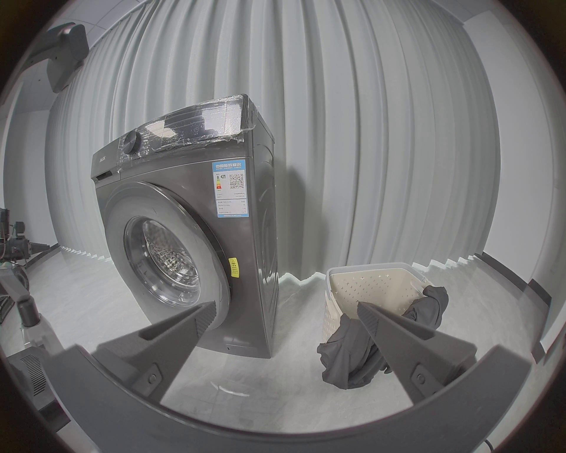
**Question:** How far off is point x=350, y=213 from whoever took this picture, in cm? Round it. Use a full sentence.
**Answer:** Along the camera's viewing axis, point x=350, y=213 is 80 cm out.

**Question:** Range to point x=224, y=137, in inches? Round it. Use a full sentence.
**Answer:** In this image, the depth of point x=224, y=137 is roughly 9 in.

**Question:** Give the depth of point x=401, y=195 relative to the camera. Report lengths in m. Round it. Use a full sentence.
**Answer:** Along the camera's viewing axis, point x=401, y=195 is 0.77 m out.

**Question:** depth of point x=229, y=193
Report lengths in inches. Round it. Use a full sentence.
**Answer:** In this image, the depth of point x=229, y=193 is roughly 11 in.

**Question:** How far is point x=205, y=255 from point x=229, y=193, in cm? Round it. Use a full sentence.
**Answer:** Taking depth into account, point x=205, y=255 and point x=229, y=193 are 13 cm apart.

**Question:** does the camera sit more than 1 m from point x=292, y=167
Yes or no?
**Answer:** no

